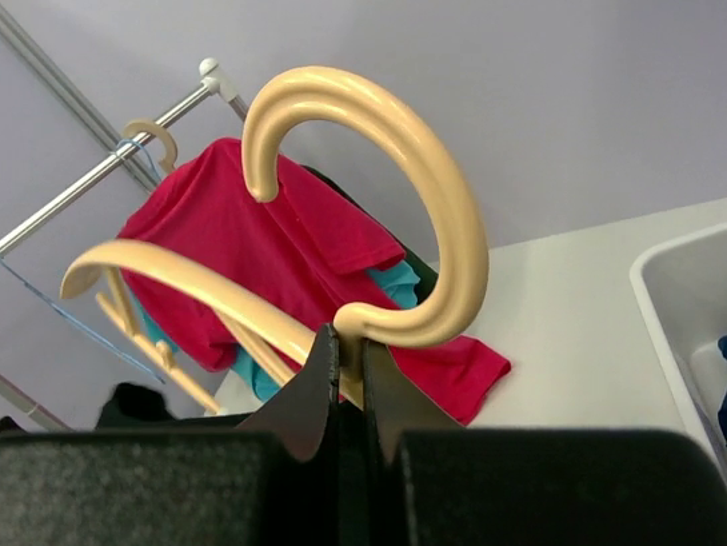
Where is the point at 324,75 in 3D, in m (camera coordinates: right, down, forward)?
(-0.008, -0.039, 0.103)

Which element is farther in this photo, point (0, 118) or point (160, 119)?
point (0, 118)

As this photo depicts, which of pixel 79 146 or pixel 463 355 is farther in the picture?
pixel 79 146

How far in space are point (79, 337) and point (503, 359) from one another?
2.444 ft

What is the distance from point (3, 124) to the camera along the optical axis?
0.895 meters

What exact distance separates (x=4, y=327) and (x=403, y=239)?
0.705m

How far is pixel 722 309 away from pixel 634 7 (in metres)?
0.366

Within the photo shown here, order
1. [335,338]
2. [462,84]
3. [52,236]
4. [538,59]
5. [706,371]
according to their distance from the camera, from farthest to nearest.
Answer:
[52,236] → [462,84] → [538,59] → [706,371] → [335,338]

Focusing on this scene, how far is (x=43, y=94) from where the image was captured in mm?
963

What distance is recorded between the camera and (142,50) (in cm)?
89.7

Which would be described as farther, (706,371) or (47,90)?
(47,90)

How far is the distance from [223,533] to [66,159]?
1.118 m

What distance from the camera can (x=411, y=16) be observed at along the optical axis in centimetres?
71.2

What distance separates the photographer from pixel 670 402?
588mm

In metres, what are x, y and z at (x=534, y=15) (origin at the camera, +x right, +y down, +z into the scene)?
(0.217, -0.328, 0.661)

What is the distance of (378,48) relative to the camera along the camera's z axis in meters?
0.759

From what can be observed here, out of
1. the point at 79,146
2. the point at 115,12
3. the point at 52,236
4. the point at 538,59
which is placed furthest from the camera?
the point at 79,146

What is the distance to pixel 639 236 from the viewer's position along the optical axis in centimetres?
78.8

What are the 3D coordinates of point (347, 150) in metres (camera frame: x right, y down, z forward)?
(-0.028, -0.212, 0.904)

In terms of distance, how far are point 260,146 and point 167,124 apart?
0.672m

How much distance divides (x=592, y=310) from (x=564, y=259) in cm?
12.6

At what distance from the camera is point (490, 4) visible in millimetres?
669

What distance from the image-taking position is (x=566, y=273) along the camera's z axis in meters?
0.816
